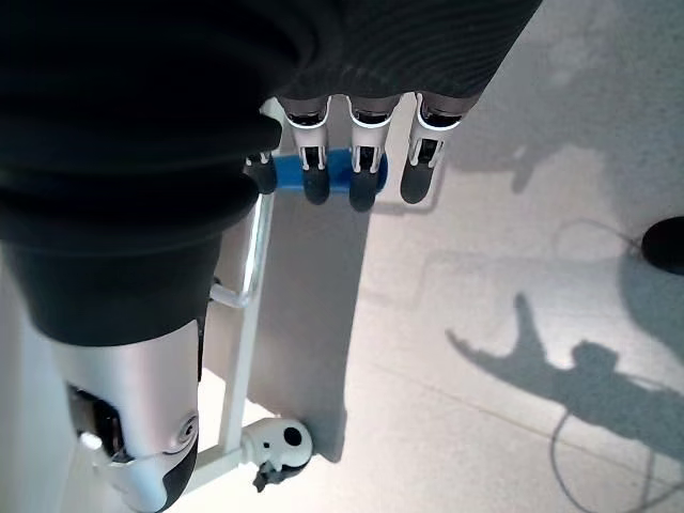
i need the depth for the surface at (512, 298)
[centimeters] Reply in plain English.

The depth is 51.4 centimetres.

i need the depth for the surface at (579, 222)
[centimeters] Reply in plain English.

The depth is 46.4 centimetres.

i need the depth for the surface at (613, 348)
[centimeters] Reply in plain English.

The depth is 44.3 centimetres.

i need the depth for the surface at (549, 186)
[centimeters] Reply in plain English.

The depth is 48.4 centimetres.

i need the depth for the surface at (482, 228)
[centimeters] Reply in plain English.

The depth is 53.7 centimetres.

i need the depth for the surface at (375, 43)
[centimeters] Reply in plain English.

The depth is 6.4 centimetres.

Range to the surface at (31, 308)? [centimeters] Reply in plain English.

Close to 6.0 centimetres.

The surface at (482, 228) and the surface at (613, 348): distance? [centimeters] Reply in plain English.

roughly 23.4 centimetres

